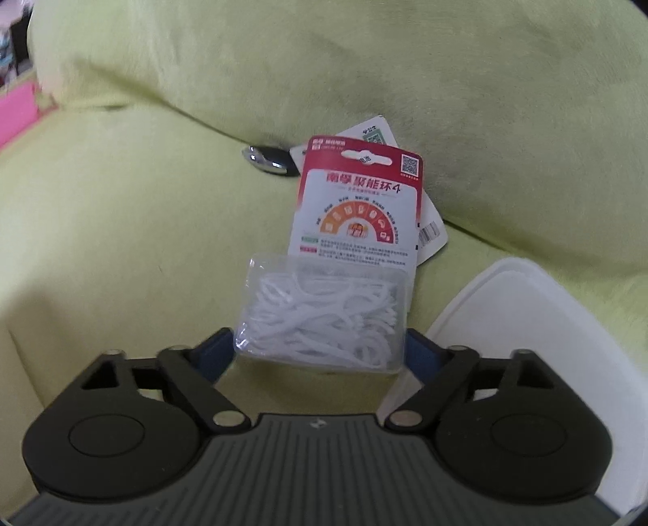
The point at <441, 247> — depth? In inches, please. Number only. -> 9.7
What is the depth separation between the point at <205, 313> and the point at <241, 216>, the farther of the two? In inches, please. Number only. -> 3.0
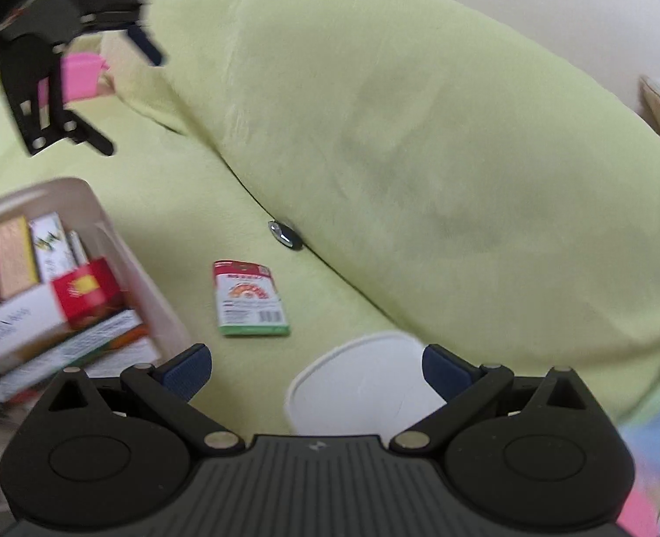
The point at <157, 281> — depth? In inches, please. Number only. -> 14.0
What is the depth separation between the point at <51, 129> and the point at <498, 100>, the farther of the two? In inches, please. Number only. -> 6.6
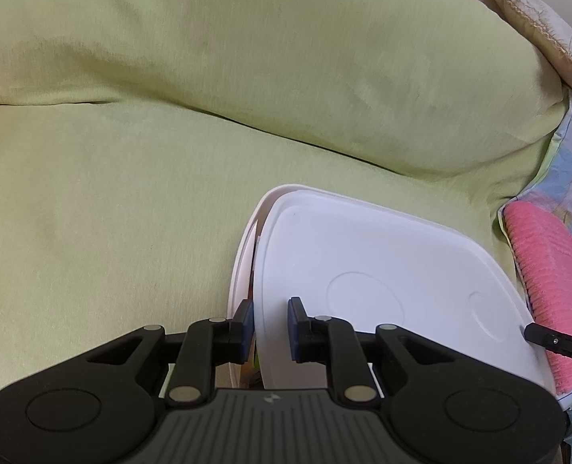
The point at <223, 93> — depth? In inches, please. Number only. -> 18.9
What is the depth separation between the point at <32, 197> and the point at <411, 16>, the farther of the two? In inches, please. Number only. -> 2.6
